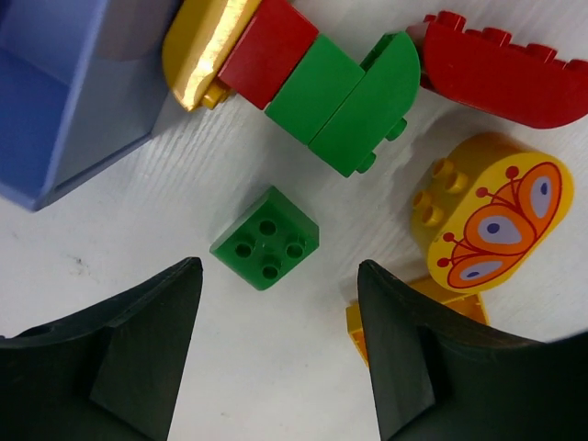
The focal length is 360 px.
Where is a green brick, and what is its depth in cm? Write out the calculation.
Position in the image: (274, 236)
Endpoints: (237, 272), (301, 210)
Size in pixels = √((301 - 237)² + (272 - 210)²) = 89 px
Physical size ≈ 4.1 cm
Distance from the camera = focal length · physical size / size in pixels = 360 · 4.1 / 89 = 16.6 cm
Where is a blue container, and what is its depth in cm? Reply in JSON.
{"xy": [84, 89], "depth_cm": 8.7}
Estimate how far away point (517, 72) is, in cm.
11.2
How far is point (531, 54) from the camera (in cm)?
11.1
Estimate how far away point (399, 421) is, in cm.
9.2
